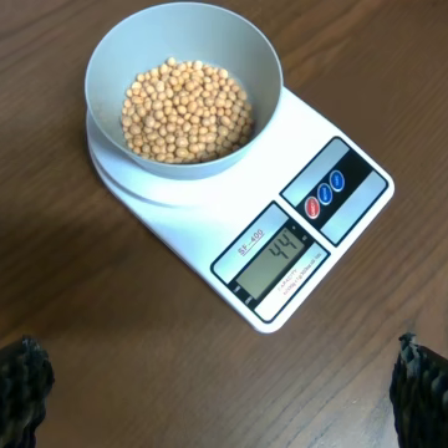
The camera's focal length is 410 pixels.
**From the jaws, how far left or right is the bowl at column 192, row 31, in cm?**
2.2 cm left

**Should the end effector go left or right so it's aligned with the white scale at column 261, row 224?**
Right

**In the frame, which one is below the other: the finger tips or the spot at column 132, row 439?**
The spot at column 132, row 439

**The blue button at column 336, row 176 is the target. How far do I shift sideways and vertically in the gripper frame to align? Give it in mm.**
83 mm right and 27 mm down

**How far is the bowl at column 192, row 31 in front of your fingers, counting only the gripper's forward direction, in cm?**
23.9 cm

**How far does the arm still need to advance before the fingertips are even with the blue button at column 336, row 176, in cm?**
21.4 cm

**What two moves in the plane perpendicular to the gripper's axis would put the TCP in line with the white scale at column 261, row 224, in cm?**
2.6 cm right and 5.3 cm down

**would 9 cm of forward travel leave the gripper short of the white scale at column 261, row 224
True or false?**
True

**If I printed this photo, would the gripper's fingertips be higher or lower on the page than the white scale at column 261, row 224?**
Lower

